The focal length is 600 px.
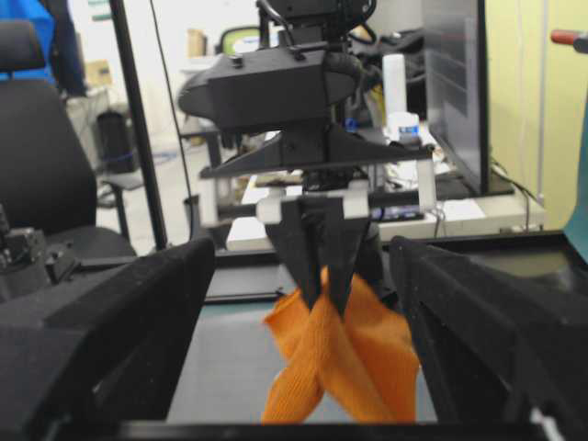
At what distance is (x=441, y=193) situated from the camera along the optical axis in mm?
1193

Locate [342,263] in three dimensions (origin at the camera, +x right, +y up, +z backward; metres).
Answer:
(0.028, -0.018, -0.319)

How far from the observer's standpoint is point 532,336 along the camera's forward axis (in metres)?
0.081

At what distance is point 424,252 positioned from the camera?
131 millimetres

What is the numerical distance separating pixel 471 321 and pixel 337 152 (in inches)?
9.89

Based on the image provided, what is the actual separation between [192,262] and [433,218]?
97.5 cm

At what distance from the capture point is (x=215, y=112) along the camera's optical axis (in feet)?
0.970

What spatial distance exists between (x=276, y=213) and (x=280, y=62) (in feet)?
0.284

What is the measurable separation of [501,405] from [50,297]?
0.279 feet

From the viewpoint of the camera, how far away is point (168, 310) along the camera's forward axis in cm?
12.2

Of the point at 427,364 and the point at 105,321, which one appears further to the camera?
the point at 427,364

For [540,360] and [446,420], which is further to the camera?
[446,420]

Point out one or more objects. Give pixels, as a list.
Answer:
- hanging towel (340, 368)

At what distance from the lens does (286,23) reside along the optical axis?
369 mm

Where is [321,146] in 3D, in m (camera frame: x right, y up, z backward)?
(0.017, 0.047, -0.339)

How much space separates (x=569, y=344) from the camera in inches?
3.14

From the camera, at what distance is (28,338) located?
83 mm

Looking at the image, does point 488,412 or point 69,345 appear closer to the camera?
point 69,345
